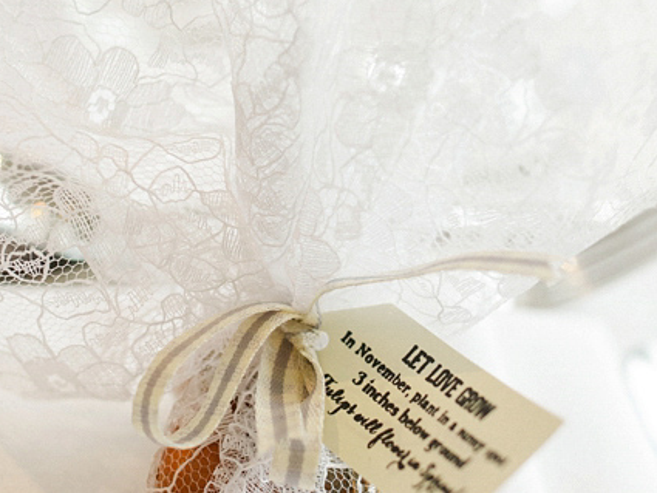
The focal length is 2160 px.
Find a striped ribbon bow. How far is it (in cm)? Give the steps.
Position in the image: (282, 368)
Edge pixels: (141, 430), (568, 260)
Size in pixels = √((568 - 141)² + (430 - 260)²) = 460 px
Real size ≈ 8.8 cm
Depth = focal length × real size / size in pixels = 2160 × 8.8 / 460 = 41.3 cm
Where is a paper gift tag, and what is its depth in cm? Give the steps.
Position in the image: (421, 416)
Edge pixels: (319, 325), (503, 482)
Size in pixels = √((503 - 319)² + (482 - 325)²) = 242 px
Real size ≈ 4.5 cm
Depth = focal length × real size / size in pixels = 2160 × 4.5 / 242 = 40.2 cm
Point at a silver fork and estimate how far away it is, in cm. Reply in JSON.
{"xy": [631, 244], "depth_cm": 55.4}
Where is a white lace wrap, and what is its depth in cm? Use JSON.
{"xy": [243, 91], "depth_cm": 40.6}
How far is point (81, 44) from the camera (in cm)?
41.2
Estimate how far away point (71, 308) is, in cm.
42.5
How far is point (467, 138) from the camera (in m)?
0.42
